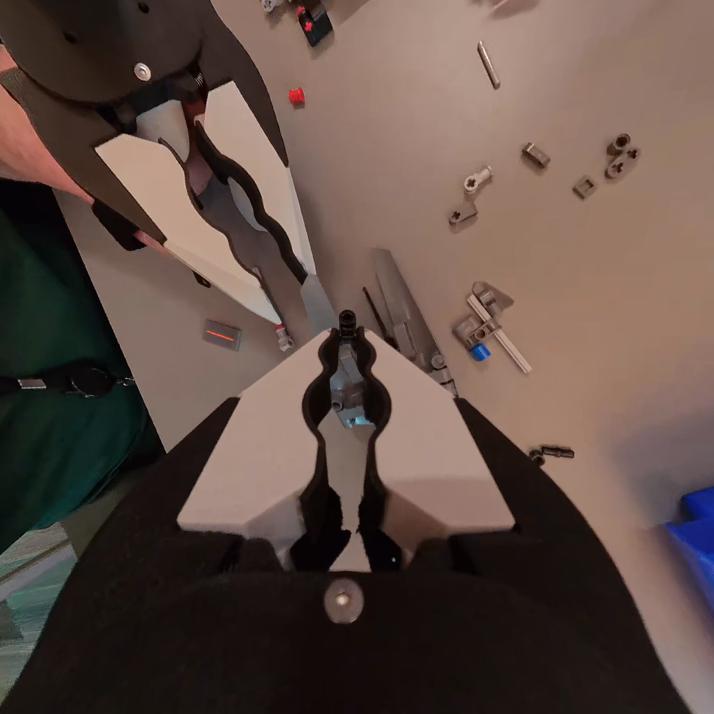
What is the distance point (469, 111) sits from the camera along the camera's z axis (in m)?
0.196

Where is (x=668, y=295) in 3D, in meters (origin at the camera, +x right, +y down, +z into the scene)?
(0.161, -0.032, 0.183)

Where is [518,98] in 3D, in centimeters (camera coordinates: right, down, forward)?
(8.6, -13.9, 18.9)

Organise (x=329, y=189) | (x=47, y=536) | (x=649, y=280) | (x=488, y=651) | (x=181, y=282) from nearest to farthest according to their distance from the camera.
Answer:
(x=488, y=651), (x=649, y=280), (x=329, y=189), (x=181, y=282), (x=47, y=536)

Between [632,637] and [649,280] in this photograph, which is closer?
[632,637]

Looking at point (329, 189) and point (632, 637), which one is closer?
point (632, 637)

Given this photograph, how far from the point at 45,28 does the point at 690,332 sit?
0.309m

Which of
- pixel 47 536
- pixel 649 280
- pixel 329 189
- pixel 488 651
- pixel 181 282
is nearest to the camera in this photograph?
pixel 488 651

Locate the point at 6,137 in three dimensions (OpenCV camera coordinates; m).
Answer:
(-0.184, -0.115, 0.175)

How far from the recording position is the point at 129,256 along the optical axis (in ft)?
0.911

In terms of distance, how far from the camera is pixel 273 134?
0.165m

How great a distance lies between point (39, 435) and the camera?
10.40 inches

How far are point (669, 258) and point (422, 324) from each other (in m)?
0.127

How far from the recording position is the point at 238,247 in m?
0.249

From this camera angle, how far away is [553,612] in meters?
0.052

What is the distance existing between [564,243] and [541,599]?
0.628 ft

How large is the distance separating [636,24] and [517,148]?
0.223ft

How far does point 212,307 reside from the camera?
26.3 centimetres

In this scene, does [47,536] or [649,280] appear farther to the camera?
[47,536]

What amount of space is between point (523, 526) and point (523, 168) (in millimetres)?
197

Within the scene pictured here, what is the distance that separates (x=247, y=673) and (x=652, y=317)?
23.1cm

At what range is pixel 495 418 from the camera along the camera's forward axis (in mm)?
215

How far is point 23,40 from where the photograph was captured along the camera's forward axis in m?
0.119
